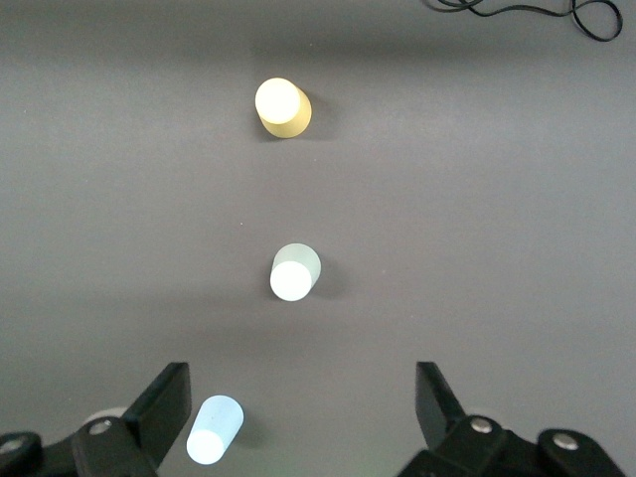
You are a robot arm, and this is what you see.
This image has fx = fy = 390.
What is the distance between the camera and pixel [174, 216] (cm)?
Close to 60 centimeters.
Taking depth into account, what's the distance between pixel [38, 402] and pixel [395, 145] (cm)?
74 centimeters or so.
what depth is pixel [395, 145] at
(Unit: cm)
It's about 57 centimeters away.
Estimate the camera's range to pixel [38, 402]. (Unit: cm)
Maybe 66 centimeters.
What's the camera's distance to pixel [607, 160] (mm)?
Pixel [607, 160] sits about 564 millimeters away.
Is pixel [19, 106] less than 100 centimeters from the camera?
Yes.
